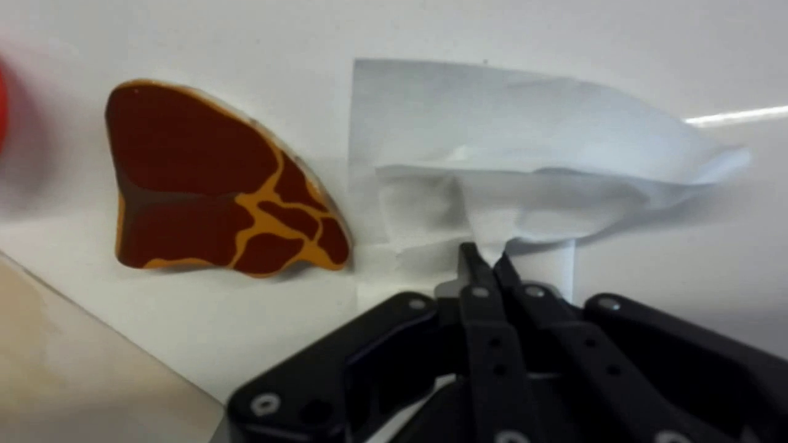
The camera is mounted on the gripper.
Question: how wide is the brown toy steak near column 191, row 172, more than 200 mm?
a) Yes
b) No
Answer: b)

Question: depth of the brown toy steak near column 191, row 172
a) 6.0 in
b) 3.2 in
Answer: a)

